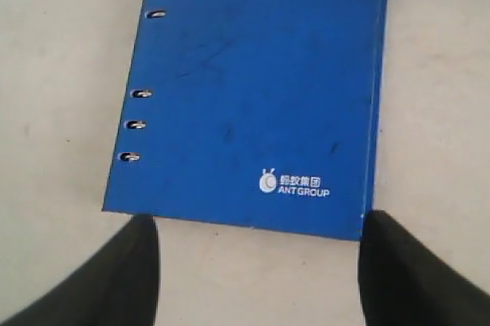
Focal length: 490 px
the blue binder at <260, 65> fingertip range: 6.1 inches
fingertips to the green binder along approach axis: no green binder visible
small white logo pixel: <295, 184>
